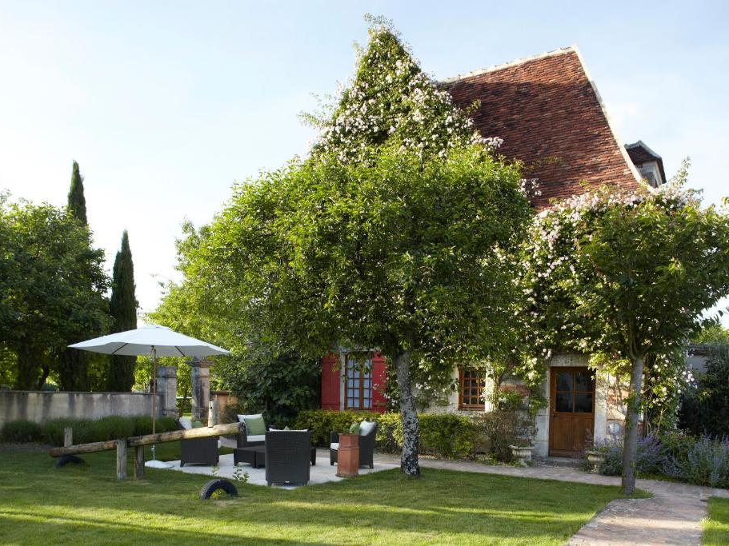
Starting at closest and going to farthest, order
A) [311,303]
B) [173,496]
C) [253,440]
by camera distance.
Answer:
1. [173,496]
2. [311,303]
3. [253,440]

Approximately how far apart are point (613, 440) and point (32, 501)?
9.88 metres

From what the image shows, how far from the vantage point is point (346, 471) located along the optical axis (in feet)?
35.1

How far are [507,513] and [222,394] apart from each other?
475 inches

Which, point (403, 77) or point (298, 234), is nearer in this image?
point (298, 234)

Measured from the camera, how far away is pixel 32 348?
17.5m

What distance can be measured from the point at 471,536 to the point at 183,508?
341 centimetres

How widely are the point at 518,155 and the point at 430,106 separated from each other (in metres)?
2.45

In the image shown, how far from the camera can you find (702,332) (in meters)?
10.5

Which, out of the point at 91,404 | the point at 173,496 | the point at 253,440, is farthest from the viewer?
the point at 91,404

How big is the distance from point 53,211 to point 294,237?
8365 millimetres

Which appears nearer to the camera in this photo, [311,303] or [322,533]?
[322,533]

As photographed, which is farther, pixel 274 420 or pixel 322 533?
pixel 274 420

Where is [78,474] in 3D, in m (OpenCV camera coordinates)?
(-4.44, 3.14, 10.23)

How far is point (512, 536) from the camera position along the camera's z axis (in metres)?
6.69

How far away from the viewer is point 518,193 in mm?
10443

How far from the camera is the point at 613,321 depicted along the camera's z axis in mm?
9753

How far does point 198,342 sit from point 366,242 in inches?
160

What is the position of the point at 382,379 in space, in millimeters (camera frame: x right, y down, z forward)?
(460, 2652, 16276)

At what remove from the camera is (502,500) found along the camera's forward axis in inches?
350

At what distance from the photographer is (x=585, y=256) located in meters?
9.67

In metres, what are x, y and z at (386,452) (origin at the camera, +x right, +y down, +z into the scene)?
(0.48, 3.98, 14.45)

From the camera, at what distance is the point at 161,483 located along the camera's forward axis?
961 centimetres
